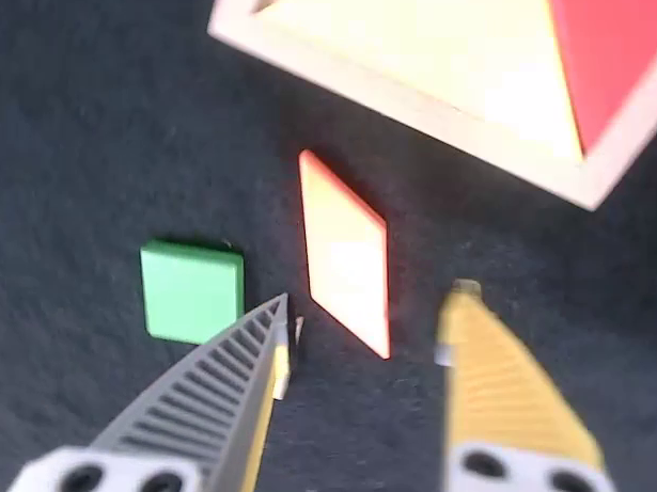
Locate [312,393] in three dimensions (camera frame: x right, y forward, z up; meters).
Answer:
(-0.006, 0.182, -0.055)

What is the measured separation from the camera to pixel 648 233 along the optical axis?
0.446 ft

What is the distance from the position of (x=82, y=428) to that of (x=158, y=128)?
14.3 cm

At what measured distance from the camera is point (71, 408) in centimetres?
21.1

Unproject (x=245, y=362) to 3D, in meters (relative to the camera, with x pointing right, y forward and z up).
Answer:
(-0.018, 0.102, -0.024)

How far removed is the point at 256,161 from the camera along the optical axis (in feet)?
0.498

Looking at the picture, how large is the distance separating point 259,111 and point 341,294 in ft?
0.203

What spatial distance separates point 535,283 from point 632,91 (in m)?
0.059

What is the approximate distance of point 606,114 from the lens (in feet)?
0.410

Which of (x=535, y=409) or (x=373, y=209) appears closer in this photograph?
(x=535, y=409)

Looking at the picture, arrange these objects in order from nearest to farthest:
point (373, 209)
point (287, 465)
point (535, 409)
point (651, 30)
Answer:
point (535, 409), point (651, 30), point (373, 209), point (287, 465)

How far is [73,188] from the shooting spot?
17.0 cm

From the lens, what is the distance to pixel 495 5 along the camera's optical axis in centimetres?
12.1

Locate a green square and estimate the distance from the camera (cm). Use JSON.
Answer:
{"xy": [193, 290], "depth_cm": 16.7}

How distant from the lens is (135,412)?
8.6cm

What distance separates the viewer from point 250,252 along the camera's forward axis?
6.47 inches

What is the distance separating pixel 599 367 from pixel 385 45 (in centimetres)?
12.0

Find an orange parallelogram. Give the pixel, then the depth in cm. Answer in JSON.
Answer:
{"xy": [347, 254], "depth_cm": 14.7}

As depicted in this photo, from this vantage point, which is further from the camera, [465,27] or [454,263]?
[454,263]
